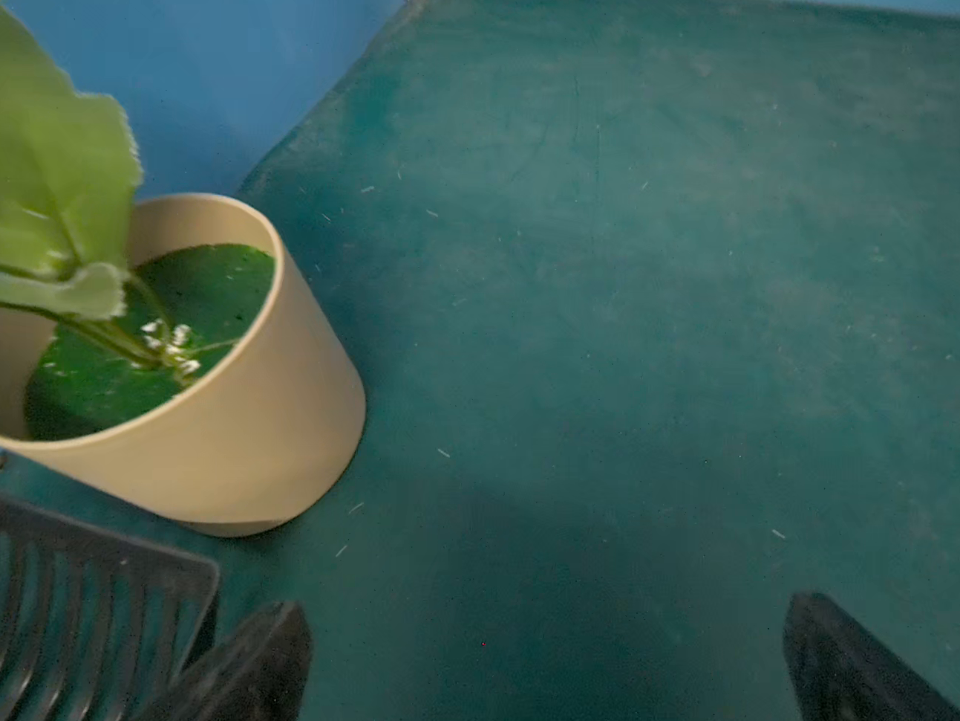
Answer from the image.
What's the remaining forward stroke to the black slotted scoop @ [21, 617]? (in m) 0.035
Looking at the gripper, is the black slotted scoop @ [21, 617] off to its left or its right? left
